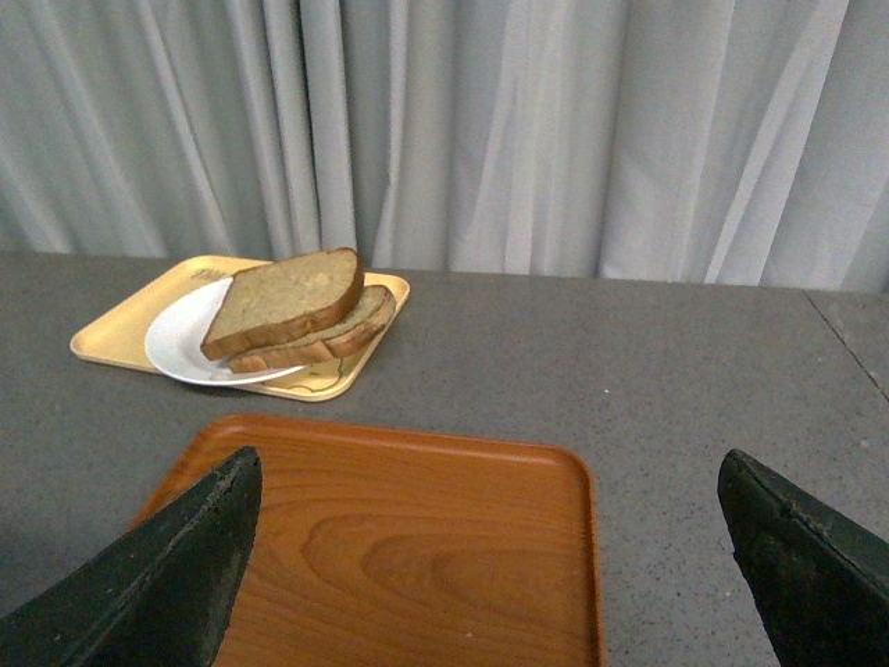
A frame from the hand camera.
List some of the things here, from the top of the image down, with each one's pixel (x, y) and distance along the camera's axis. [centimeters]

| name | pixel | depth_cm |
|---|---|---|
| white curtain | [703, 141] | 53.6 |
| bread slice | [288, 300] | 48.5 |
| bread slice | [377, 305] | 50.0 |
| yellow tray | [115, 338] | 58.5 |
| white plate | [172, 341] | 54.7 |
| brown wooden tray | [374, 546] | 36.4 |

